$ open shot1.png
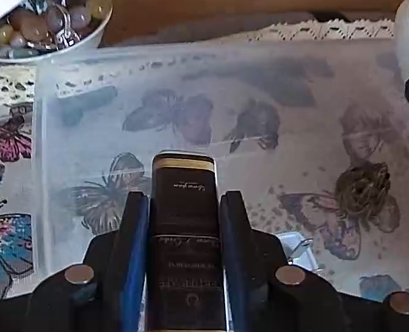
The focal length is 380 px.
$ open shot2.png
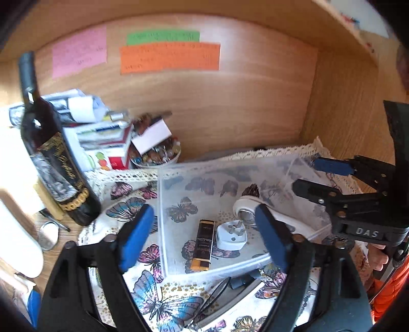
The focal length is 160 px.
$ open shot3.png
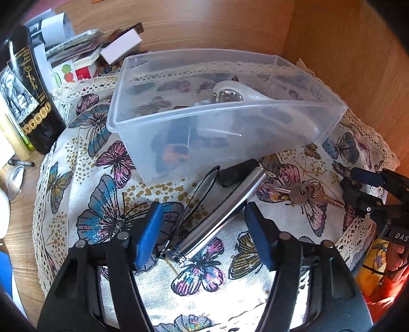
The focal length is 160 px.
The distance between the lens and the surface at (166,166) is 4.6 in.
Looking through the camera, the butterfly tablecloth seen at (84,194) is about 4.5 in away.
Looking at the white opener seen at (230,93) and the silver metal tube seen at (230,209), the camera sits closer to the silver metal tube.
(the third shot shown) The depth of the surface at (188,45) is 11.2 in.
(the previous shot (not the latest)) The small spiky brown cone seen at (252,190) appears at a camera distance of 10.3 in.
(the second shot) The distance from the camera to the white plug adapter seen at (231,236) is 7.2 in.
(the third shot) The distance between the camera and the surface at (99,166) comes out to 5.3 in.
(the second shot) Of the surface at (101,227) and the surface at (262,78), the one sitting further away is the surface at (262,78).
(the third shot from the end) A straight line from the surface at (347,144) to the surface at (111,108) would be 6.2 in long.
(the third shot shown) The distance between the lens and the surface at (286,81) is 8.6 in.
